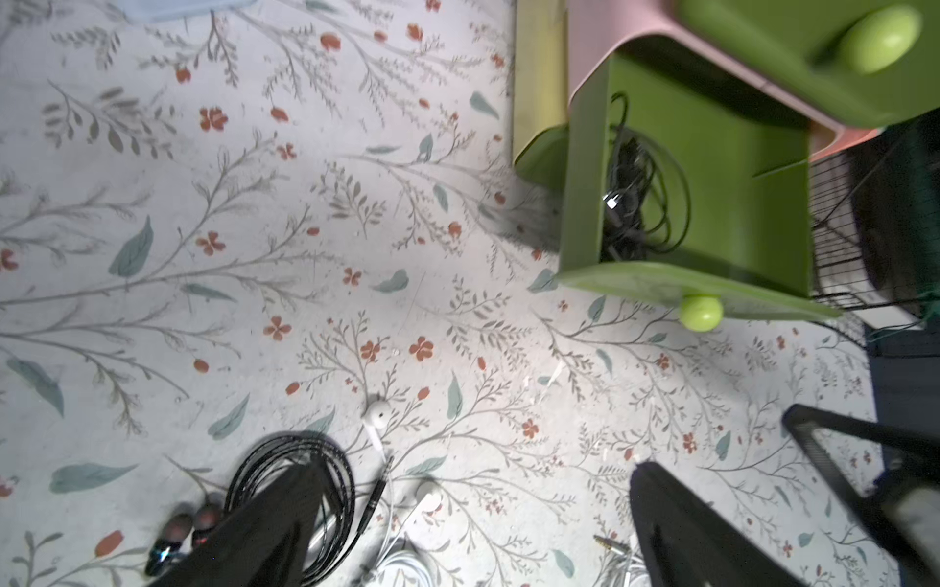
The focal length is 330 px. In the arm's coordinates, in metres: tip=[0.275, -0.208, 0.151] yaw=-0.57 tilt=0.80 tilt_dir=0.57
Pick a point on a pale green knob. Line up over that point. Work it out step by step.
Pale green knob: at (700, 312)
Spot straight below the gripper: (390, 423)
Offset right in the image: about 0.168 m
Offset up in the image: about 0.062 m
Image right, in the arm's axes = (cos(yaw), sin(yaw)) = (cos(-0.57), sin(-0.57)) = (0.842, -0.540)
Image up, in the arm's axes = (-sin(yaw), cos(yaw)) = (0.540, 0.842)
Move = offset right * image right + offset up * image up = 0.168 * (0.842, -0.540) + 0.062 * (0.540, 0.842) = (0.175, -0.039) m
Goal = tip + move = (0.275, -0.208) + (0.175, -0.039) = (0.450, -0.247) m
Distance to move = sqrt(0.175^2 + (-0.039)^2) = 0.179 m
Lined up already (within 0.02 m)? 0.179 >= 0.02, so no
